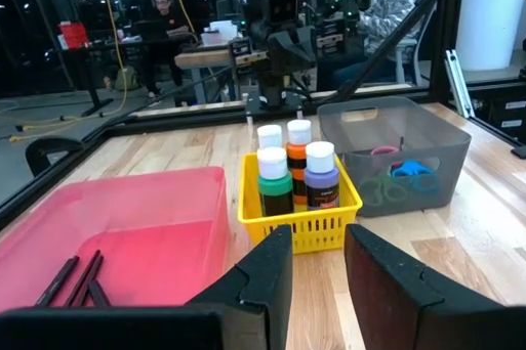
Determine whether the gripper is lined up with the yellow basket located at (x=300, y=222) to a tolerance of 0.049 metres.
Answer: nope
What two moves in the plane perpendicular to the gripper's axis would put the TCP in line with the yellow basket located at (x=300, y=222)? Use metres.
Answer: Left: 0.003 metres, down: 0.083 metres.
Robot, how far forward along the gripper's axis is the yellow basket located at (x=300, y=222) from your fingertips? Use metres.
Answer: Approximately 0.177 metres.
